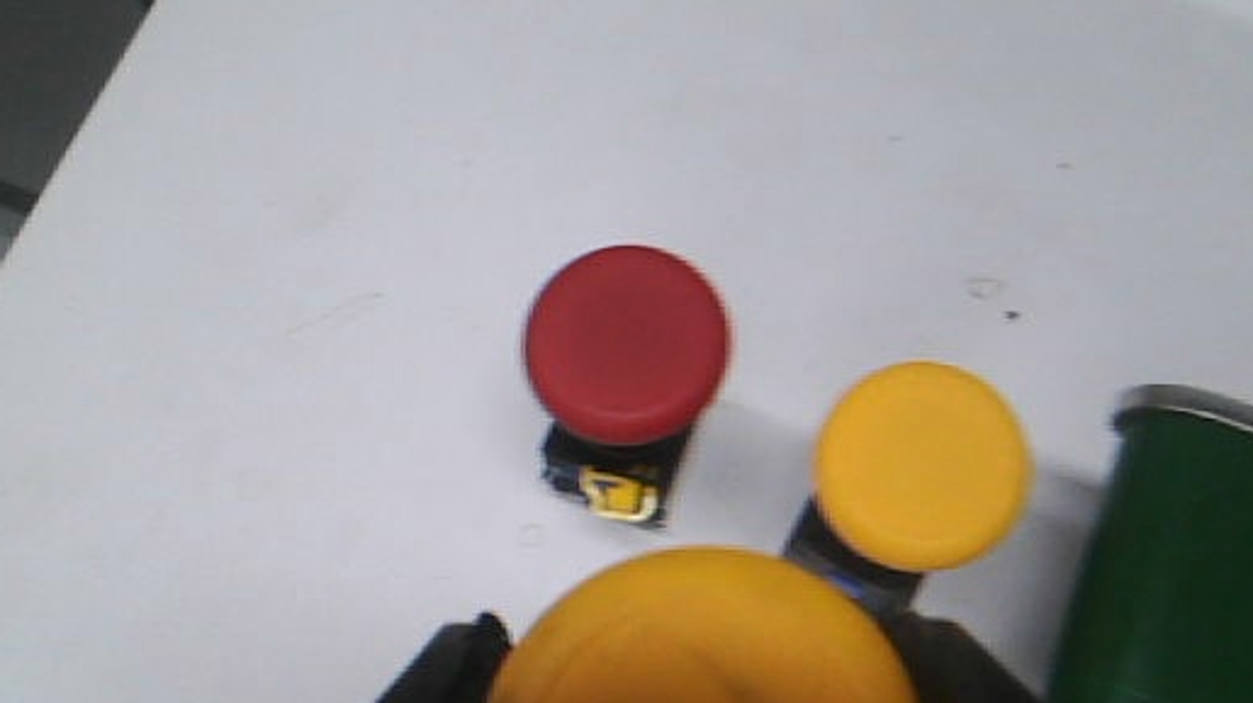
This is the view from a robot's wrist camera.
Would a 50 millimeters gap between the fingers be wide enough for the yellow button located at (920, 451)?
yes

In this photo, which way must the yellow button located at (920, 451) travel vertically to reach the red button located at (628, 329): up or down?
up

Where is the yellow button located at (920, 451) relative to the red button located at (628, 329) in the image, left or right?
right

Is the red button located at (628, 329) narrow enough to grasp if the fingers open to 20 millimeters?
no

